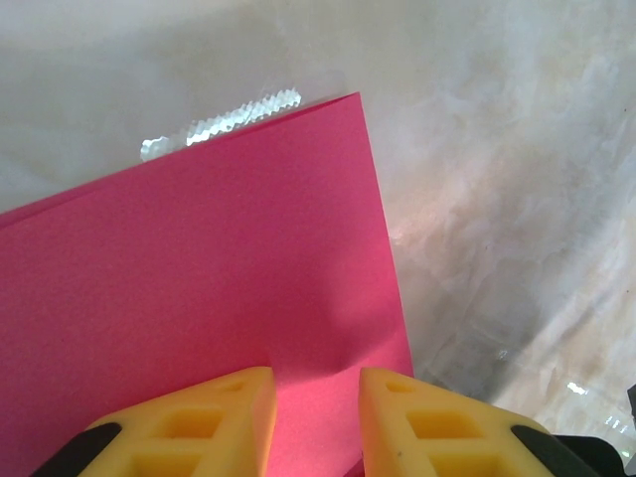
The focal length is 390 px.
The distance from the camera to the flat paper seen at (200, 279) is 3.0 in.
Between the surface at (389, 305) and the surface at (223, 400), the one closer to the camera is the surface at (223, 400).
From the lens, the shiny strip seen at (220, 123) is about 2.8 in away.
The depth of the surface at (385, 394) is 2.9 in.
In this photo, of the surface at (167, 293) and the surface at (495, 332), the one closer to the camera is the surface at (167, 293).
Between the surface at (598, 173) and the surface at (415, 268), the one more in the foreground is the surface at (415, 268).
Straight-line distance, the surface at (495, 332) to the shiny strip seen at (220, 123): 4.9 in.
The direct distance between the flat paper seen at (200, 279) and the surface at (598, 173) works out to 6.6 in.
